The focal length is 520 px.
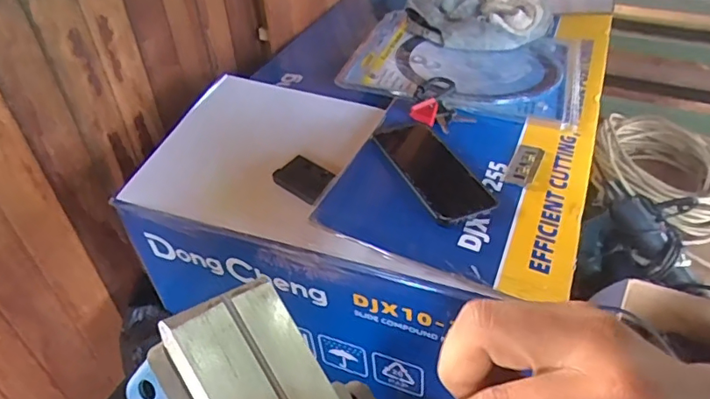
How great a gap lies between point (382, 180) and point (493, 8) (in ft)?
1.517

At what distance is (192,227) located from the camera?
0.605 meters

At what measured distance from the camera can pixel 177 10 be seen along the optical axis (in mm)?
787

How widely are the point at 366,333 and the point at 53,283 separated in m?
0.444

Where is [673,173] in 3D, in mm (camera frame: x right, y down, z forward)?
(783, -64, 1284)

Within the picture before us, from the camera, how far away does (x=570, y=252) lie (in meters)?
0.518

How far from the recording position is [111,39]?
69.6 centimetres

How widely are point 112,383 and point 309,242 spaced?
53.2 centimetres

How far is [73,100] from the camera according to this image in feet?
2.206

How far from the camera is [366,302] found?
565mm

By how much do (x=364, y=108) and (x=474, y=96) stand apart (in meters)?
0.154

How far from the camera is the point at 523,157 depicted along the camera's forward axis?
62.6 cm

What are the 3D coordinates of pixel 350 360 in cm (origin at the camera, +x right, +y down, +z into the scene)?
(-0.6, 20.7, 66.8)

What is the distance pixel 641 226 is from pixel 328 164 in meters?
0.662

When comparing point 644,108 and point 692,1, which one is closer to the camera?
point 644,108

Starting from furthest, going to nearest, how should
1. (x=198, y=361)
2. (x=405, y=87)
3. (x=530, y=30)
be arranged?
(x=530, y=30), (x=405, y=87), (x=198, y=361)

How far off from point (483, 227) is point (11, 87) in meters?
0.549

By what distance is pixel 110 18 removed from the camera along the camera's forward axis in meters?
0.684

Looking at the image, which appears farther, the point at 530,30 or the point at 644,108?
the point at 644,108

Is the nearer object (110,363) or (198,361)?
(198,361)

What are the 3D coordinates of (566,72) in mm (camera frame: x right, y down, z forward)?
(325, -196, 803)

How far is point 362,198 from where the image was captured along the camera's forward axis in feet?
1.775

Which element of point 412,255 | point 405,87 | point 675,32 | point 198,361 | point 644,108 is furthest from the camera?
point 675,32
